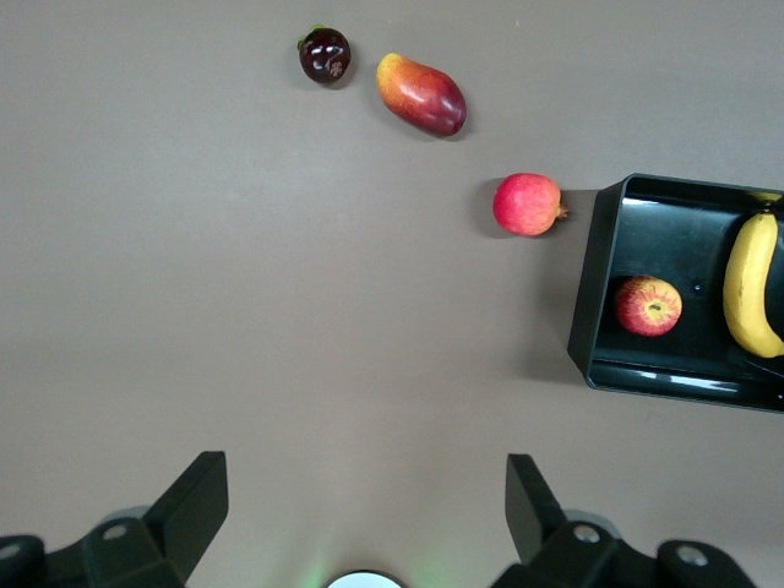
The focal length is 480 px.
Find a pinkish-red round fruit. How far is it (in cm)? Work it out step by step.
Position in the image: (528, 202)
Edge pixels: (530, 173), (530, 237)
Apparent size = 237 - 173 = 64 px
Actual size ~ 7.3 cm
Depth = focal length * actual size / apparent size = 480 * 7.3 / 64 = 54.8 cm
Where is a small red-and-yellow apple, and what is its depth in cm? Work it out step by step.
Position in the image: (648, 305)
Edge pixels: (648, 276), (648, 336)
Apparent size = 336 - 276 = 60 px
Actual size ~ 7.2 cm
Depth = focal length * actual size / apparent size = 480 * 7.2 / 60 = 57.6 cm
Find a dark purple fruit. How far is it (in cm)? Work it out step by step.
Position in the image: (325, 55)
Edge pixels: (304, 73), (346, 38)
Apparent size = sqrt((346 - 304)**2 + (73 - 38)**2) = 55 px
Actual size ~ 6.3 cm
Depth = focal length * actual size / apparent size = 480 * 6.3 / 55 = 55.0 cm
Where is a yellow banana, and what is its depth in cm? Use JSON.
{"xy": [749, 286], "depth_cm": 57.4}
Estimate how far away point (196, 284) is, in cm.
65.0
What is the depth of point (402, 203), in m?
0.62
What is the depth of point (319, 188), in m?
0.62
